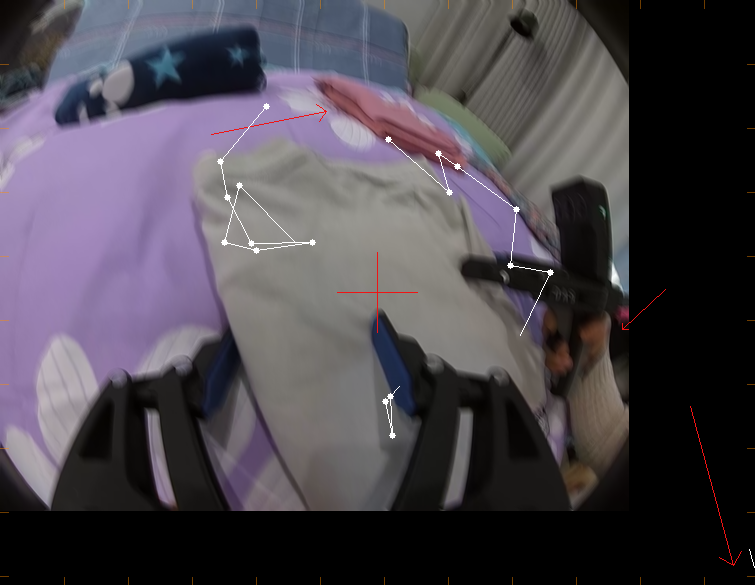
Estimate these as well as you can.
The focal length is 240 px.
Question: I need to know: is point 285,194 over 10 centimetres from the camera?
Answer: Yes

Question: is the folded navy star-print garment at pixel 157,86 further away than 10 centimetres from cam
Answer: Yes

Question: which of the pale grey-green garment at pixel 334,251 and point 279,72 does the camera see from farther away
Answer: point 279,72

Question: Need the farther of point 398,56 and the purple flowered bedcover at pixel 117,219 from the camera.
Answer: point 398,56

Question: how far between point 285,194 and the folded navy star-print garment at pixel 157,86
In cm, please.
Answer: 26.2

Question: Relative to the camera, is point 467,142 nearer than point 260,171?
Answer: No

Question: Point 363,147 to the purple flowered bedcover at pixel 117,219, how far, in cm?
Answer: 24.1

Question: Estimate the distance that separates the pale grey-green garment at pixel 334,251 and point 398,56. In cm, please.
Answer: 122.1

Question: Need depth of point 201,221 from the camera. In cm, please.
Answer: 12.6

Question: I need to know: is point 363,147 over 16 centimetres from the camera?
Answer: Yes

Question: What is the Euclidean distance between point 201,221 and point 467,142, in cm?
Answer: 87.7

